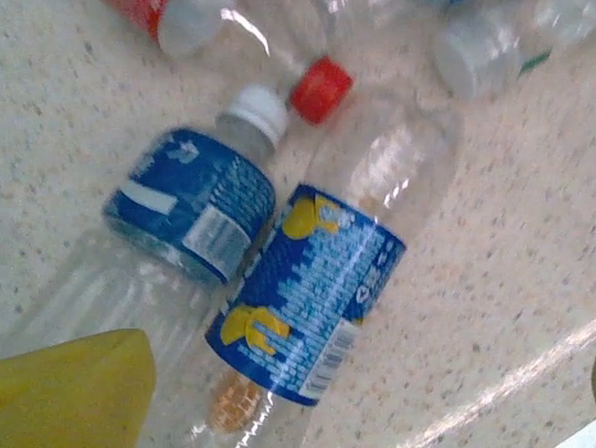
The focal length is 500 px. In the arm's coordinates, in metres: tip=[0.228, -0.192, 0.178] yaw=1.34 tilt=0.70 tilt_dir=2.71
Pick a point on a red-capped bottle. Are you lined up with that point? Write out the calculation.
Red-capped bottle: at (319, 297)
Going straight down, the gripper lands at: (328, 318)
Error right in the image ≈ -0.004 m
Error up in the image ≈ 0.008 m
Image right, in the arm's axes = (cos(yaw), sin(yaw)) = (cos(1.34), sin(1.34)) = (0.229, 0.973)
Image up, in the arm's axes = (-sin(yaw), cos(yaw)) = (-0.973, 0.229)
Move = error right × image right + error up × image up = -0.004 × (0.229, 0.973) + 0.008 × (-0.973, 0.229) = (-0.009, -0.002) m
Goal = tip + move = (0.228, -0.192) + (-0.009, -0.002) = (0.219, -0.194) m
Distance to move = √((-0.009)² + (-0.002)²) = 0.009 m
Lined up (within 0.02 m)? 0.009 < 0.02, so yes
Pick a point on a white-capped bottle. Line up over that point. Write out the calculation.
White-capped bottle: at (192, 208)
Going straight down, the gripper lands at: (328, 318)
Error right in the image ≈ -0.054 m
Error up in the image ≈ 0.042 m
Image right, in the arm's axes = (cos(yaw), sin(yaw)) = (cos(1.34), sin(1.34)) = (0.229, 0.973)
Image up, in the arm's axes = (-sin(yaw), cos(yaw)) = (-0.973, 0.229)
Move = error right × image right + error up × image up = -0.054 × (0.229, 0.973) + 0.042 × (-0.973, 0.229) = (-0.053, -0.043) m
Goal = tip + move = (0.228, -0.192) + (-0.053, -0.043) = (0.175, -0.235) m
Distance to move = √((-0.053)² + (-0.043)²) = 0.068 m
Lined up before moving (within 0.02 m)? 0.068 ≥ 0.02, so no
